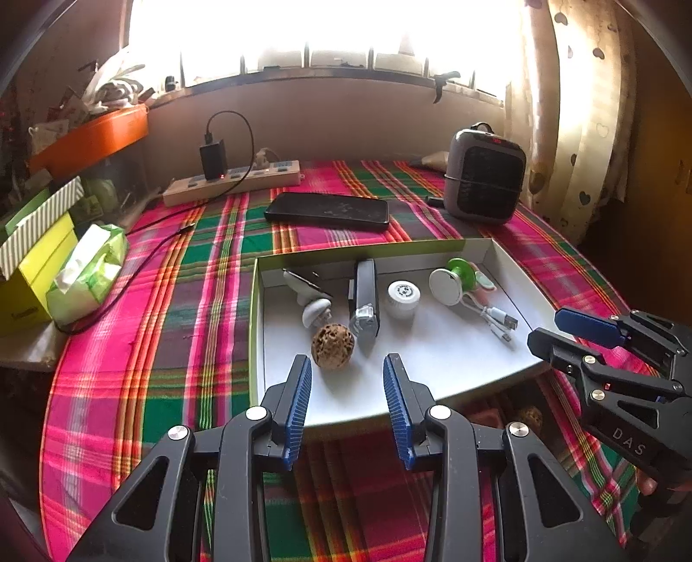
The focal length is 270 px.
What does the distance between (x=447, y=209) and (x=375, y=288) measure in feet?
0.74

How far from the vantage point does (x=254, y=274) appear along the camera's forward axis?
197mm

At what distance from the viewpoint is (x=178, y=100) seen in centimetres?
37.1

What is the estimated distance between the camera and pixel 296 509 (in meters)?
0.11

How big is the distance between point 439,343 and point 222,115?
0.58 metres

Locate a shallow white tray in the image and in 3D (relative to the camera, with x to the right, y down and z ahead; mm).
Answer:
(433, 355), at (66, 46, 190)

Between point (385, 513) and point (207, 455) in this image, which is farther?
point (385, 513)

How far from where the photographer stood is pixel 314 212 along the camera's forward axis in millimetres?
324

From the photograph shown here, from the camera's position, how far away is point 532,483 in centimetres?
4.2

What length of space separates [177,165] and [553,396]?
727 millimetres

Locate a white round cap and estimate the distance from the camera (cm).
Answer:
(403, 298), 20.6 cm

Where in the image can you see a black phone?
[327,210]

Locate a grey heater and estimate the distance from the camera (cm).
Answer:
(485, 175), 29.7 cm

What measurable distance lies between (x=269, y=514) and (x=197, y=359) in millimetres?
126

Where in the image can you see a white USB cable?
(495,320)

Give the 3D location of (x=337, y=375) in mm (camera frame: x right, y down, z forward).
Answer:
(-5, 56, 177)

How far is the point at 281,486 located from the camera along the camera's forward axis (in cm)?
12.2

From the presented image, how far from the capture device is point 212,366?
177 mm

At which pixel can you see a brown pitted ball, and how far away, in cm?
(333, 346), 16.3 cm

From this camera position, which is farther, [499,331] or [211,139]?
[211,139]

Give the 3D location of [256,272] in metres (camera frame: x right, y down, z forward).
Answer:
(-0.070, -0.017, 0.202)

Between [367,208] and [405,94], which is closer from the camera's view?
[367,208]

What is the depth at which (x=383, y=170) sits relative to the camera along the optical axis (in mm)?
500
